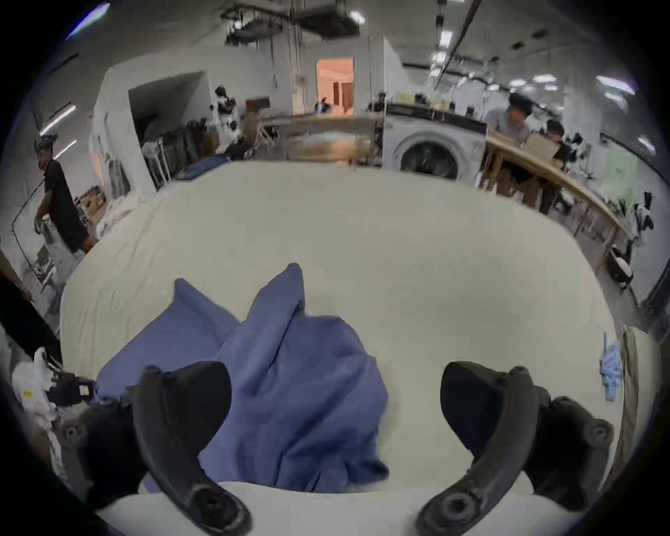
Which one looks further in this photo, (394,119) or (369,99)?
(369,99)

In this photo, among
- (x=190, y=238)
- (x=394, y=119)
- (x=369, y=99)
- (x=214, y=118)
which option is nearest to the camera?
(x=190, y=238)

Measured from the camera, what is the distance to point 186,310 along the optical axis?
0.252 m

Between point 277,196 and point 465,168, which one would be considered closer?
point 277,196

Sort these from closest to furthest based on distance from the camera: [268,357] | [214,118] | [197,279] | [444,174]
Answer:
1. [268,357]
2. [197,279]
3. [444,174]
4. [214,118]

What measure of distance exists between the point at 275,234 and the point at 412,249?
0.895 ft

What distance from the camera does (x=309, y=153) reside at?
1415 mm

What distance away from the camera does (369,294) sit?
0.923 feet

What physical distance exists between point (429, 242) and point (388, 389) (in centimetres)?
28.3

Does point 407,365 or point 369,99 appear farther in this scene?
point 369,99

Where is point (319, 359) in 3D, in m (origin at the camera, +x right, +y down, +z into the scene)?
(-0.016, 0.096, 0.193)

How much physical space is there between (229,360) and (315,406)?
106 millimetres

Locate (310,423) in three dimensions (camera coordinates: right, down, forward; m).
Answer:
(-0.023, 0.145, 0.148)

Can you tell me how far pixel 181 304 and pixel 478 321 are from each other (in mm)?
462

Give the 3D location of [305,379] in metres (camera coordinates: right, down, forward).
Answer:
(-0.029, 0.112, 0.179)

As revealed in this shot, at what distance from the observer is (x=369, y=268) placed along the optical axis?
0.317 meters

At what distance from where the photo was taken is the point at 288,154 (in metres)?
1.504

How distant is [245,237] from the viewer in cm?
39.2

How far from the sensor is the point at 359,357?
0.188 m

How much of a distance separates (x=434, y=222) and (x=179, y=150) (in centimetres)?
520.9

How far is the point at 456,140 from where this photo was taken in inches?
31.39

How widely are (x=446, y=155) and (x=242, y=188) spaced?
1.069m

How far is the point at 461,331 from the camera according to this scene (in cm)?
22.8
